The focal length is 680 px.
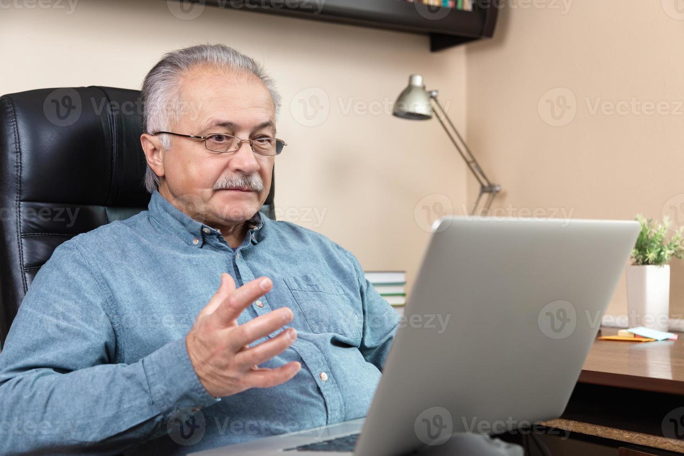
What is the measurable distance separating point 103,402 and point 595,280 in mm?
650

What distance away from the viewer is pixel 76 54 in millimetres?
1802

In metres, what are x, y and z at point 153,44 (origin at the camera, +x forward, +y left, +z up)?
(1.91, 0.53, 0.51)

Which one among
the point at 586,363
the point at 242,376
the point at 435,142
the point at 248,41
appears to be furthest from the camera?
the point at 435,142

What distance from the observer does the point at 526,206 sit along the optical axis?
222 cm

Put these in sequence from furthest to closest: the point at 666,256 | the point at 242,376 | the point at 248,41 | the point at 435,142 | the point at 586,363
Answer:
the point at 435,142
the point at 248,41
the point at 666,256
the point at 586,363
the point at 242,376

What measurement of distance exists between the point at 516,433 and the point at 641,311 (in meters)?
0.75

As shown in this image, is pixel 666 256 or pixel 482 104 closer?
pixel 666 256

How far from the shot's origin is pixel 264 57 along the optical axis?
208 centimetres

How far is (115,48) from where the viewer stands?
6.08 feet

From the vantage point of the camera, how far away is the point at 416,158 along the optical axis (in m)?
2.37

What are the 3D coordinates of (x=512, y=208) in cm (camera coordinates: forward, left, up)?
(227, -57, 6)

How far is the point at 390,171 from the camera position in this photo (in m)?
2.32

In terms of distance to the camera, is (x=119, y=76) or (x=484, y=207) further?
(x=484, y=207)

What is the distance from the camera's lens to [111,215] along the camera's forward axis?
137 cm

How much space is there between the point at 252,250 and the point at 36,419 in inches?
20.7

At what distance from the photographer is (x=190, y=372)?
2.79ft

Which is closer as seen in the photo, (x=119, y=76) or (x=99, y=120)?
(x=99, y=120)

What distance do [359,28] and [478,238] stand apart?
68.2 inches

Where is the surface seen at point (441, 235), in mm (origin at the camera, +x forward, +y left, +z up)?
(648, -95, -7)

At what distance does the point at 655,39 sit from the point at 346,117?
925 millimetres

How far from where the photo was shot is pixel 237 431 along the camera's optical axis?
104cm

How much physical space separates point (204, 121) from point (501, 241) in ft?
2.35
